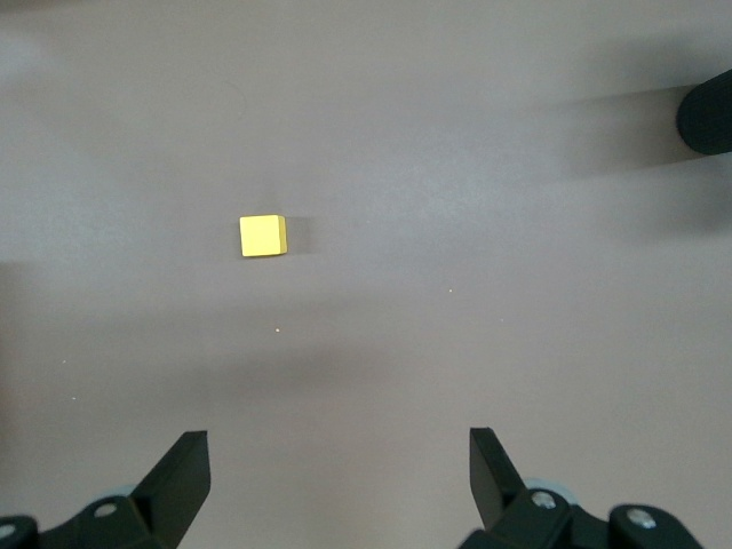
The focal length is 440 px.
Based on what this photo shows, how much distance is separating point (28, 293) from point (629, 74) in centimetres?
88.2

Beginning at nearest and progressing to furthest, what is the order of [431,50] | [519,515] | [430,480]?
[519,515] < [431,50] < [430,480]

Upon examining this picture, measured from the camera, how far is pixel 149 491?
114 millimetres

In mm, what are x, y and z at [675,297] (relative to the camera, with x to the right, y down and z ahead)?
(423, 30, 605)

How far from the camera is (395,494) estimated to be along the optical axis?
638mm

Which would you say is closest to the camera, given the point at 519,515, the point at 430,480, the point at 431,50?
the point at 519,515

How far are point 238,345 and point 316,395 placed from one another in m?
0.130

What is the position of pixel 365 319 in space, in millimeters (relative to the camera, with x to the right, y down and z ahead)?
(-5, 60, 617)

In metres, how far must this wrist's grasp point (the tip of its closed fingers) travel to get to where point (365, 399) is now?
0.477

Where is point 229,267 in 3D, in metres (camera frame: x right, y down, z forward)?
(-0.194, -0.013, 0.615)

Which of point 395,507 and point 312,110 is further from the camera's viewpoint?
point 395,507

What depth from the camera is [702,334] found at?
0.609 meters

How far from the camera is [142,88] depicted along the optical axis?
0.596 metres

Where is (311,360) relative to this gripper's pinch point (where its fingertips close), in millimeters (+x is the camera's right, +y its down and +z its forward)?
(-70, 59, 460)

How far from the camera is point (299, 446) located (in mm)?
634

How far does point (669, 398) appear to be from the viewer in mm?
618

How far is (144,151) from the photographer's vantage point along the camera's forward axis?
0.603 m

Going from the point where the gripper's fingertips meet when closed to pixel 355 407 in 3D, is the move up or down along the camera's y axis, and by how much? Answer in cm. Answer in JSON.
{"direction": "down", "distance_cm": 12.7}

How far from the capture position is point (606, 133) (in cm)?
58.9

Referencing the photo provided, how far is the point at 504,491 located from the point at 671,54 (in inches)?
27.03

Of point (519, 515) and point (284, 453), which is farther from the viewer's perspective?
point (284, 453)

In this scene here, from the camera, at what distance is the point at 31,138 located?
60.4 centimetres

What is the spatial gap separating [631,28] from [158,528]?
2.387 ft

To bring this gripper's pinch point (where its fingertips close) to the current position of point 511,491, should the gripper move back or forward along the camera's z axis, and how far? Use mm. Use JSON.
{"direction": "back", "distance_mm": 50}

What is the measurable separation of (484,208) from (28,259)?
642 mm

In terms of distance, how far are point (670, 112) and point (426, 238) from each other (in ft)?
1.201

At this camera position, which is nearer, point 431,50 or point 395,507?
point 431,50
